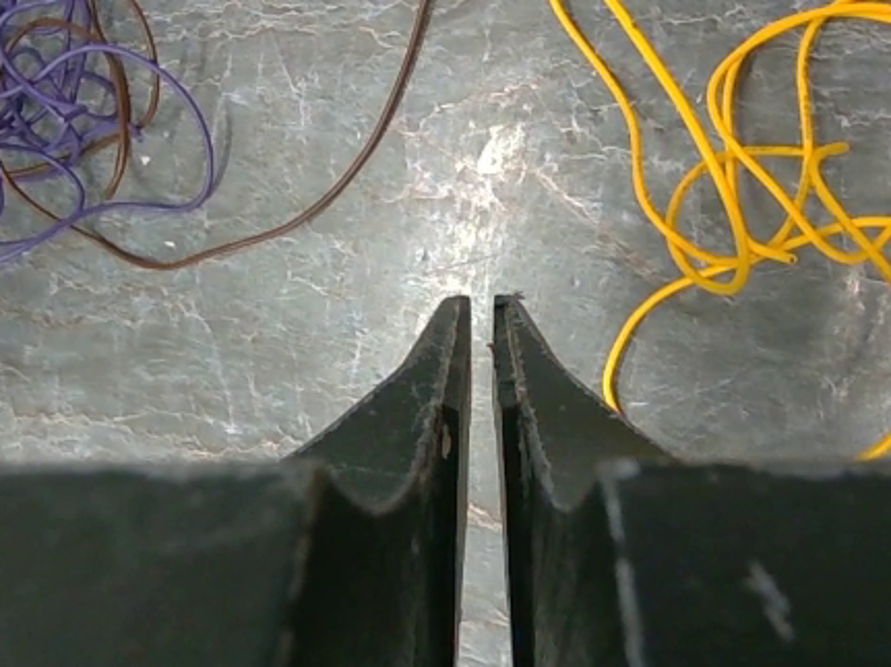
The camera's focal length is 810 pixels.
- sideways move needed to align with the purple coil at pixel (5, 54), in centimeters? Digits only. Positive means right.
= -14.5
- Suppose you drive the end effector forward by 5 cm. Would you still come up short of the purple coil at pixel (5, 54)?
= yes
